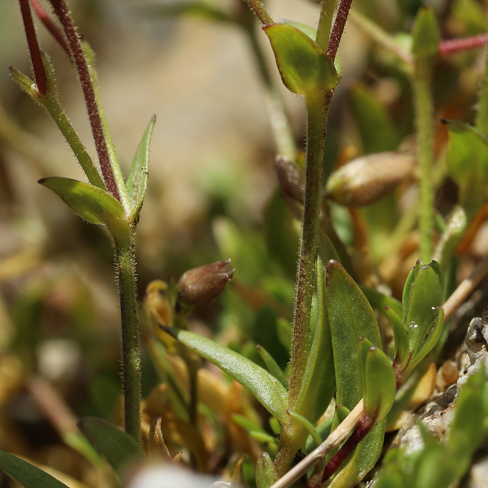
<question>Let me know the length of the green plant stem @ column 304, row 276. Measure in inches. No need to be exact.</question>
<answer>1</answer>
